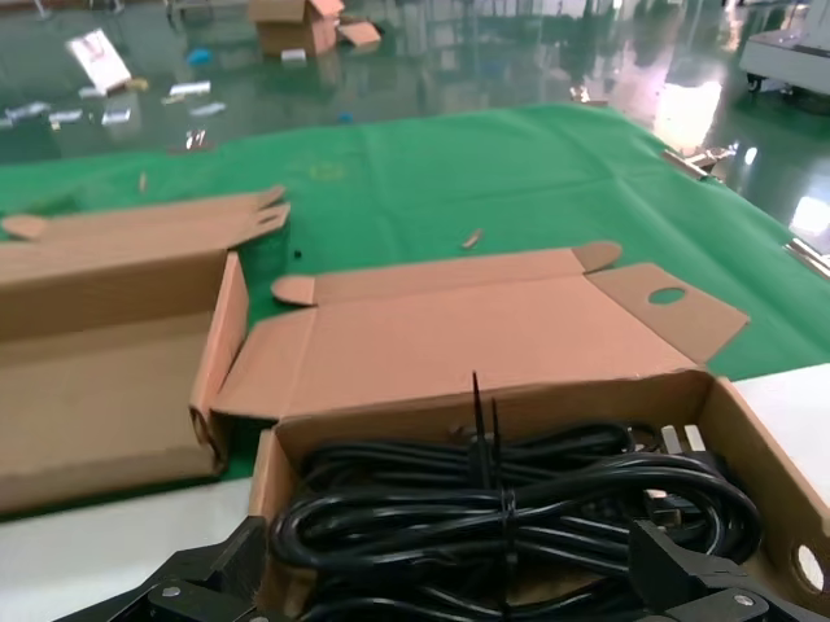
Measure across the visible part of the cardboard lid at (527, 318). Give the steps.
Physical span ≈ 32.1 cm
Edge pixels: (239, 356), (707, 295)
Span in pixels = √((707 - 239)² + (356 - 295)²) = 472 px
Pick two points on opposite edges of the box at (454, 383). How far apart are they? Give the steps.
Physical span ≈ 31.9 cm
Edge pixels: (243, 348), (770, 437)
Span in pixels = √((770 - 243)² + (437 - 348)²) = 534 px
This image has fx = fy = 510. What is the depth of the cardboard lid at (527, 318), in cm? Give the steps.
Depth = focal length × physical span / span in pixels = 510 × 32.1 / 472 = 34.7 cm
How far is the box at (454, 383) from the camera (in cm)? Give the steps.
Depth = focal length × physical span / span in pixels = 510 × 31.9 / 534 = 30.5 cm
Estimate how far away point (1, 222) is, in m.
0.550
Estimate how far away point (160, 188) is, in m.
0.639
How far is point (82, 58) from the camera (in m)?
3.307
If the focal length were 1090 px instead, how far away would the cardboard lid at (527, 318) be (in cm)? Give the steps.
Depth = focal length × physical span / span in pixels = 1090 × 32.1 / 472 = 74.1 cm
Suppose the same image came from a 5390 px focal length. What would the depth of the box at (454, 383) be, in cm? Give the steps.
Depth = focal length × physical span / span in pixels = 5390 × 31.9 / 534 = 322.0 cm
